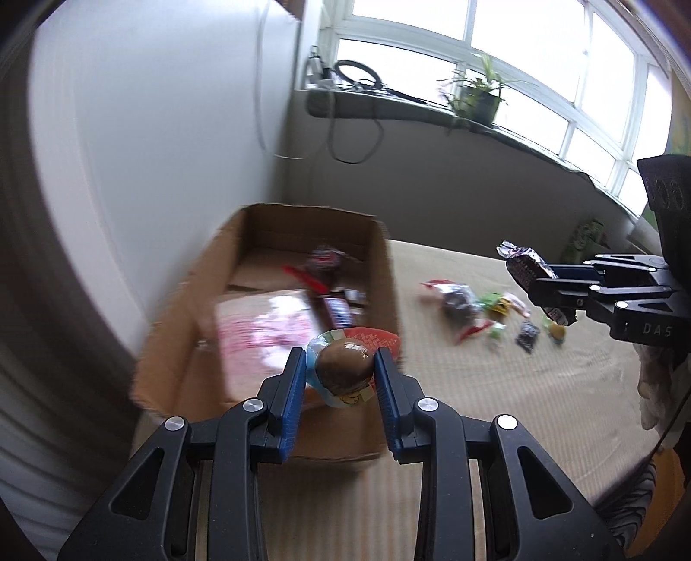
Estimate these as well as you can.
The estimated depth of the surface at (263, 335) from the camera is 0.194m.
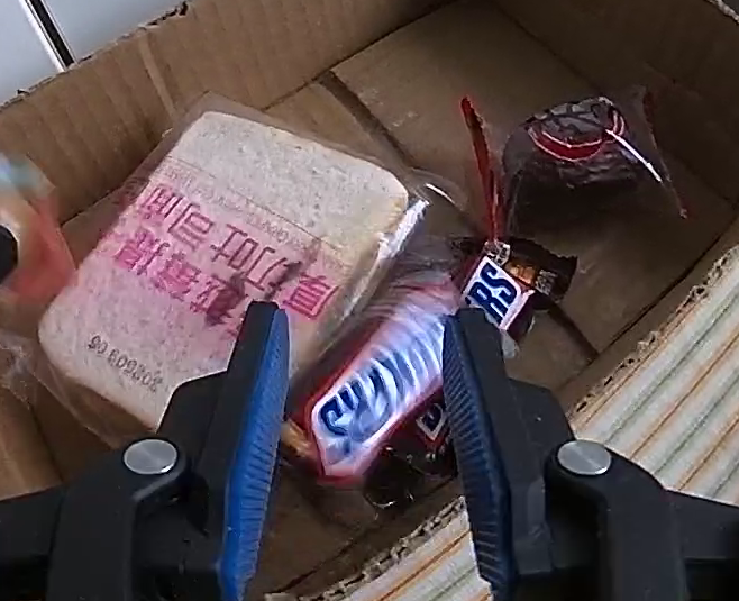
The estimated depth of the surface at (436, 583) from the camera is 0.187m.
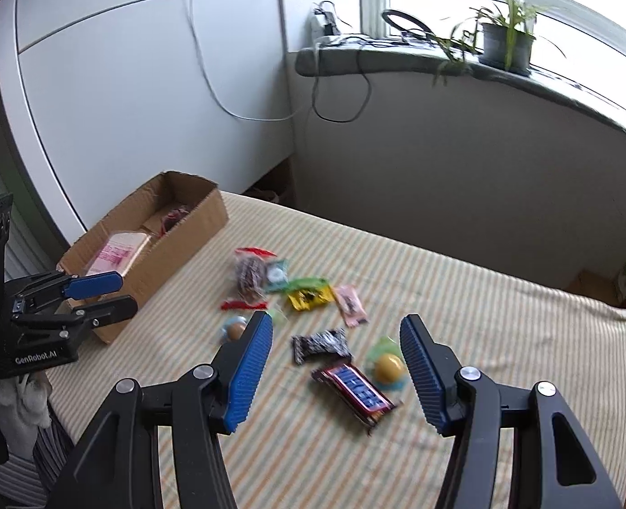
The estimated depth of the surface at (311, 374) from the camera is 0.235m.
